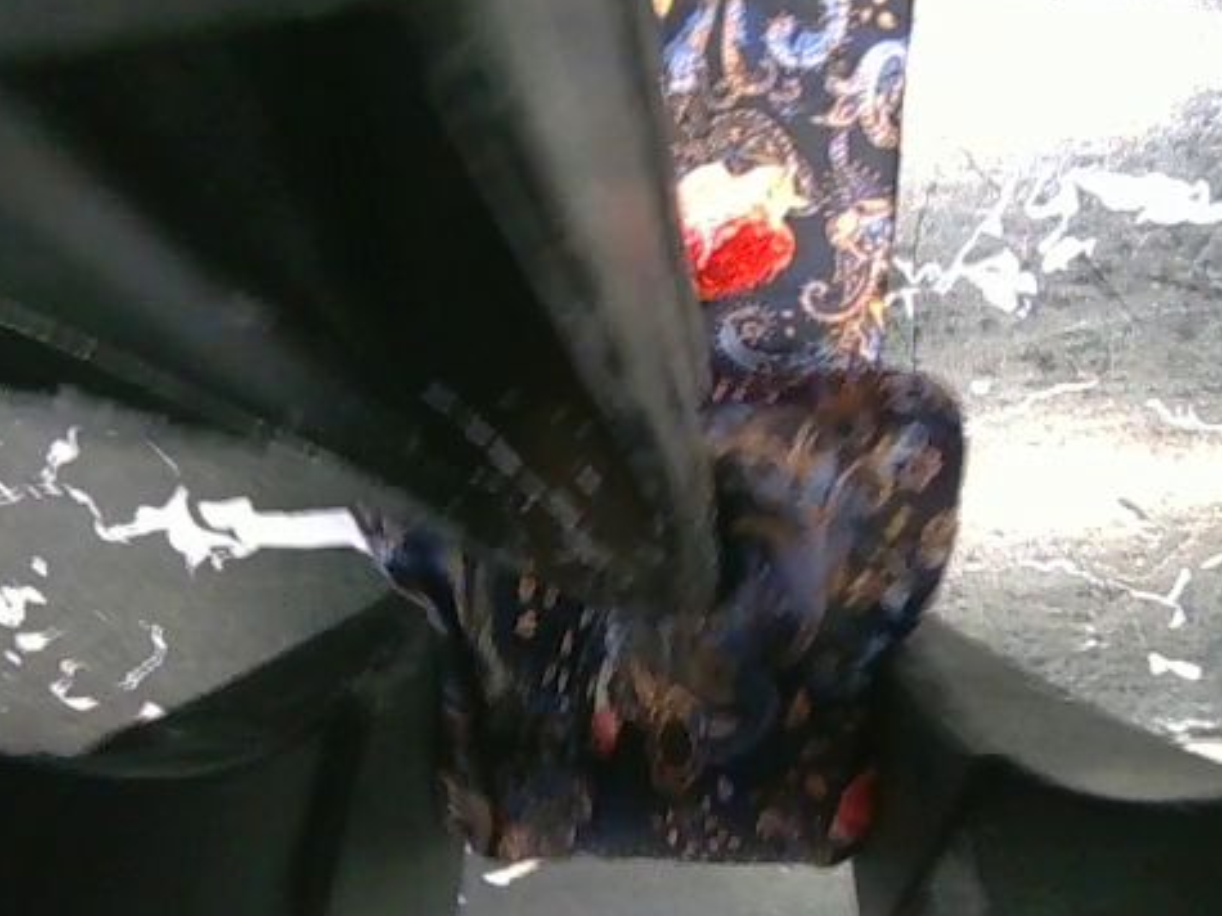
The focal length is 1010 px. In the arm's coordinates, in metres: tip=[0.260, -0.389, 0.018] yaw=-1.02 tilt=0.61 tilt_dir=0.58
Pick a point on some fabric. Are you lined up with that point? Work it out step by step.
Fabric: pixel (608, 732)
Where the gripper would land if lowered straight down: (664, 564)
Error right in the image: about -0.005 m
Error up in the image: about 0.000 m
Image right, in the arm's axes = (cos(yaw), sin(yaw)) = (cos(-1.02), sin(-1.02)) = (0.523, -0.852)
Image up, in the arm's axes = (-sin(yaw), cos(yaw)) = (0.852, 0.523)
Move = error right * image right + error up * image up = -0.005 * (0.523, -0.852) + 0.000 * (0.852, 0.523) = (-0.003, 0.004) m
New position = tip + move = (0.260, -0.389) + (-0.003, 0.004) = (0.257, -0.385) m
Distance to move = sqrt((-0.003)^2 + 0.004^2) = 0.005 m
Lined up (within 0.02 m)? 0.005 < 0.02, so yes
